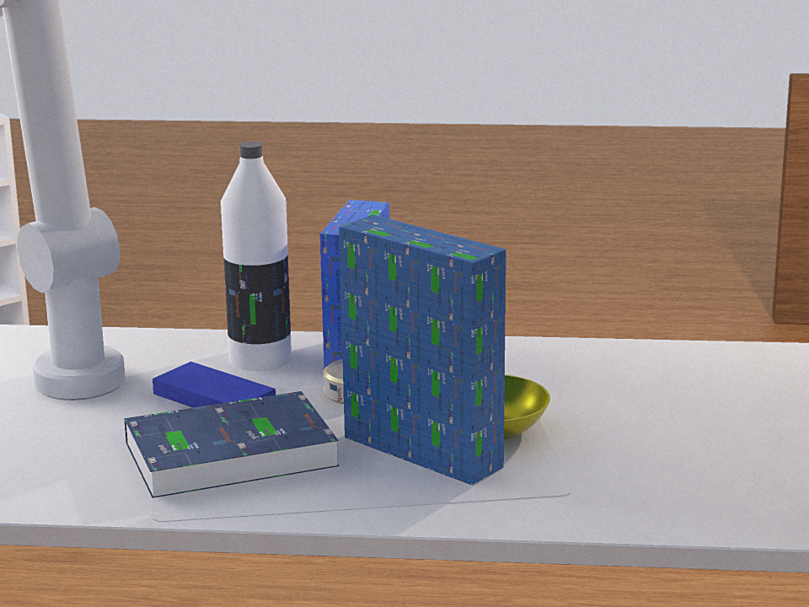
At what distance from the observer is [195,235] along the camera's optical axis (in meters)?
5.38

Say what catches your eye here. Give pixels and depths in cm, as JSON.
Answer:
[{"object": "box", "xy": [424, 346], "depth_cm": 197.1}]

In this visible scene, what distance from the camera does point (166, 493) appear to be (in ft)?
6.46

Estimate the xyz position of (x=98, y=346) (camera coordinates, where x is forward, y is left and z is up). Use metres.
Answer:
(2.247, 0.410, -0.057)

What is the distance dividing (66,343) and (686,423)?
32.24 inches

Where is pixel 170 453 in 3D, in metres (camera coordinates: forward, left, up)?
(1.994, 0.278, -0.179)

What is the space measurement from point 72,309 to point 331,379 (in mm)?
353

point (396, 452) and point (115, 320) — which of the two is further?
point (115, 320)

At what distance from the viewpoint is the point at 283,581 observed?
132.21 inches

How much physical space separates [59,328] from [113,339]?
0.699 feet

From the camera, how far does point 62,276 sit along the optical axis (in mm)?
2168

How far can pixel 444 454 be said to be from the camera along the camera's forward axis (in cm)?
200.0

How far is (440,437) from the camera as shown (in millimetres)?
1996

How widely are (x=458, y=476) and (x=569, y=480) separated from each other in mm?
132

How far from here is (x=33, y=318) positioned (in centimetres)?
472.2

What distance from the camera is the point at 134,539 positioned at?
6.245 ft

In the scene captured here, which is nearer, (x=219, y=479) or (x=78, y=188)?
(x=219, y=479)

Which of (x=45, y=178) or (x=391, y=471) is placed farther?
(x=45, y=178)
